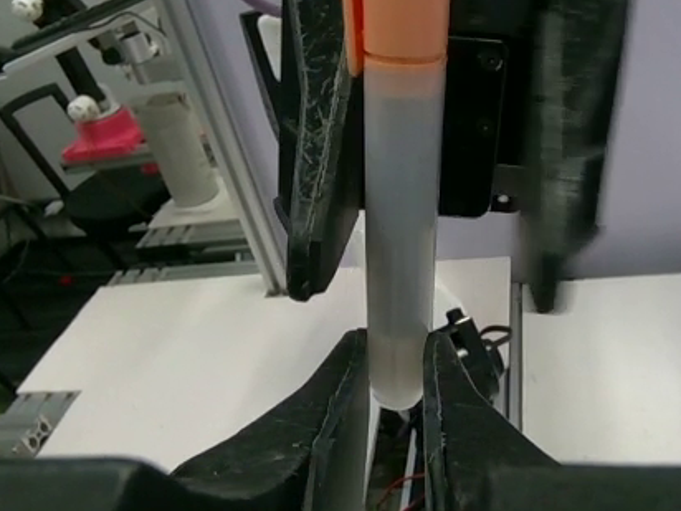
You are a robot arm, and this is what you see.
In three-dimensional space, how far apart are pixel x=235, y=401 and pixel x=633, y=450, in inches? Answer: The distance is about 16.3 inches.
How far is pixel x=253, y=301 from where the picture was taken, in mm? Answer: 870 millimeters from the camera.
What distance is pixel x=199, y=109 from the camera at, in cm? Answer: That's 73.8 centimeters.
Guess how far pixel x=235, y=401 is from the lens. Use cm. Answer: That's 72.3 centimeters.
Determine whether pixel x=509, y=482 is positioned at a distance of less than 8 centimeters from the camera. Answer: Yes.
